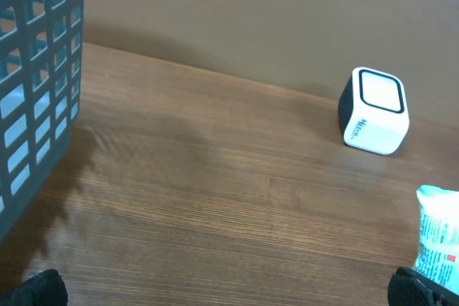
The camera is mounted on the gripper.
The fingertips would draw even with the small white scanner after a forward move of 37.7 centimetres.
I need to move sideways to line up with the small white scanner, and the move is 21.1 centimetres to the right.
